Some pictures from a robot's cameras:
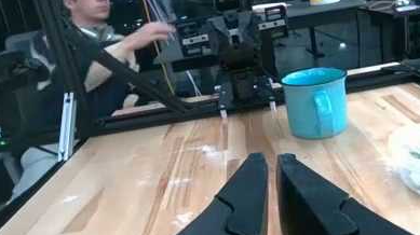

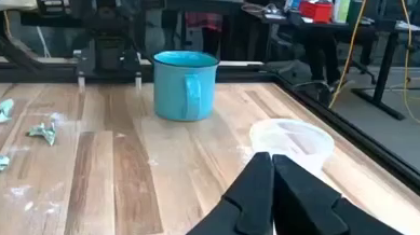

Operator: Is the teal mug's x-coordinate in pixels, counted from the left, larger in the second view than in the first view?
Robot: no
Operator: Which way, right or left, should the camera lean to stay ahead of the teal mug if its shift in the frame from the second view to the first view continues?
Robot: right
